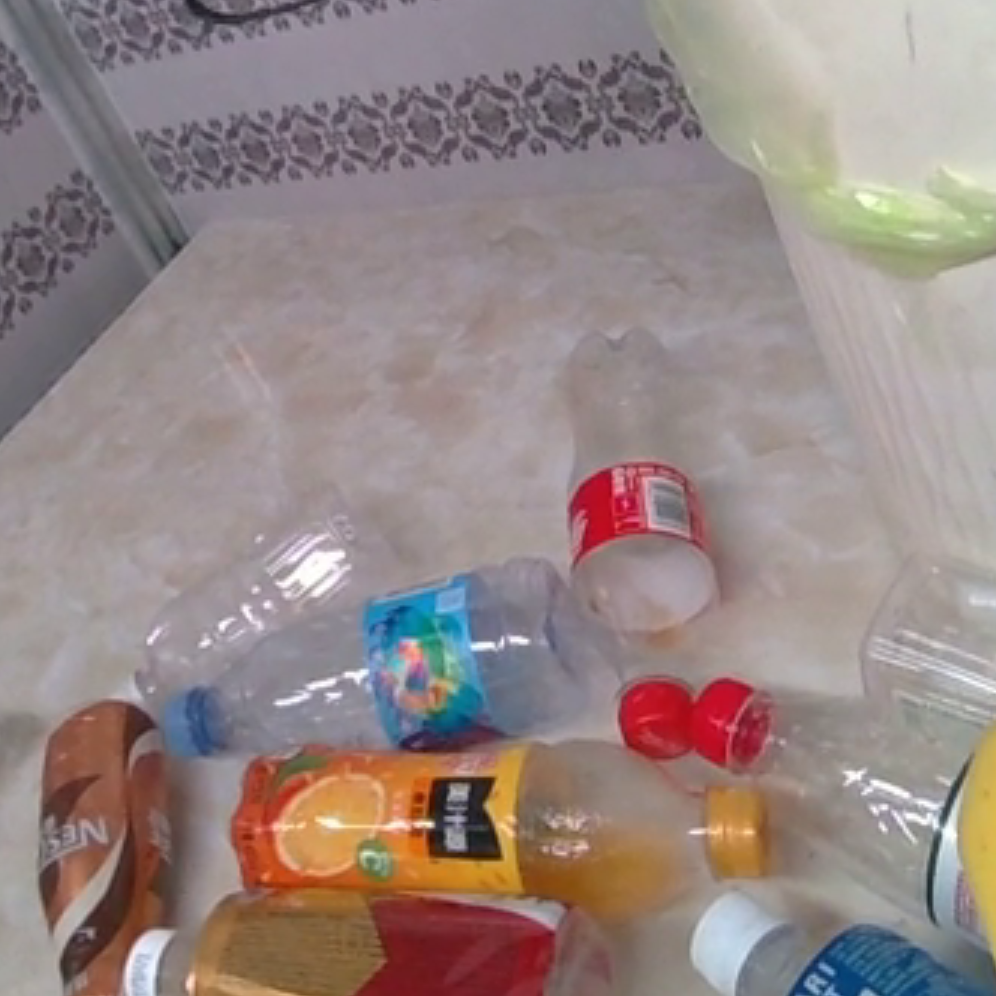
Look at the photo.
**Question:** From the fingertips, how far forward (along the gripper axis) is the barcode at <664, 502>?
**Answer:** 14.3 inches

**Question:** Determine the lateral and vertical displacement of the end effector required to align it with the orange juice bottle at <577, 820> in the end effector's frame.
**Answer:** 2.8 inches to the right; 10.3 inches down

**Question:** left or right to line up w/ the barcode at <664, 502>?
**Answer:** right

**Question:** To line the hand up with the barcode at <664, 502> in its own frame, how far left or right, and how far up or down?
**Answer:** 5.0 inches to the right; 8.5 inches down

